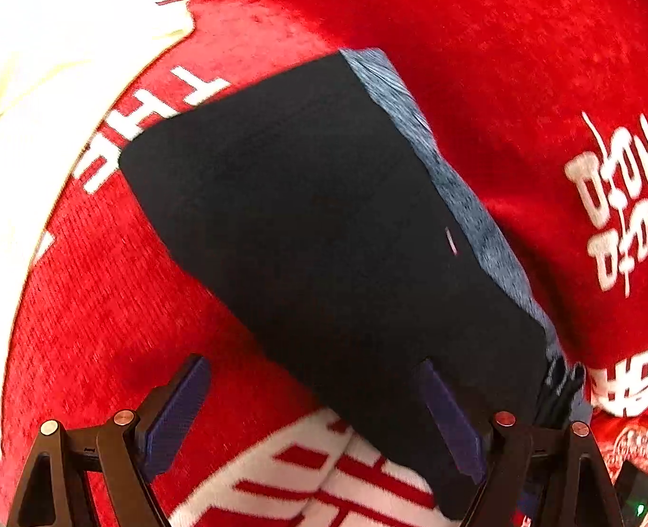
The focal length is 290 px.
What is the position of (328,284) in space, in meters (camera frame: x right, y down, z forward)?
(0.002, 0.011, 0.150)

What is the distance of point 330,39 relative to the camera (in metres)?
0.187

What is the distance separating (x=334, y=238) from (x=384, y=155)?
7.3cm

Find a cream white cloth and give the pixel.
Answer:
(3, 143)

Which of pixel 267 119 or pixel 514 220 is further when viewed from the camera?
pixel 514 220

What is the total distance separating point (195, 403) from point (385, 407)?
4.30 inches

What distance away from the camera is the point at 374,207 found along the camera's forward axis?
6.73 inches

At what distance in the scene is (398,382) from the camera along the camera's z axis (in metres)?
0.158

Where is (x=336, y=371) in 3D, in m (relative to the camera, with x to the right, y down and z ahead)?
(0.007, 0.056, 0.146)

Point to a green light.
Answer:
(641,506)

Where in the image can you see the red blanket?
[131,323]

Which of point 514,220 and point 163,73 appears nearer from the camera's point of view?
point 163,73

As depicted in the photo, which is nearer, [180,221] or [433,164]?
[180,221]

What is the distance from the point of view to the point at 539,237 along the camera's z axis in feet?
0.756

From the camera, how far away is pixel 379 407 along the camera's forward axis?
152 millimetres

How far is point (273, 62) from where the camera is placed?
0.164 meters

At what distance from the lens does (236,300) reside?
131 mm

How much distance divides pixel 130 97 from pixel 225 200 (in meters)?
0.086

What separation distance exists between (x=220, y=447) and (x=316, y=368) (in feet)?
0.209

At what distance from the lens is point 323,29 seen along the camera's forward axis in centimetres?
18.1
